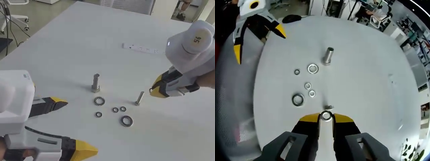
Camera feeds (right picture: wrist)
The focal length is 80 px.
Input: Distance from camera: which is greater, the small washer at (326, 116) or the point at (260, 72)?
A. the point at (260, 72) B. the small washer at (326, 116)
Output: A.
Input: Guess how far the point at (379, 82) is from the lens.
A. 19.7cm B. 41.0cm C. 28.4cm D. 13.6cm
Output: C.
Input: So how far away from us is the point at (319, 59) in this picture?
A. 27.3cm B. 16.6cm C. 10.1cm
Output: A.
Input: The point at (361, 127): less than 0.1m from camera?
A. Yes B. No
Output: B.
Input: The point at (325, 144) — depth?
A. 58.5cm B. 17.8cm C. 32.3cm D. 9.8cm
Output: B.
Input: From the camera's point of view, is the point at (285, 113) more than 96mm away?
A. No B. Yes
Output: B.
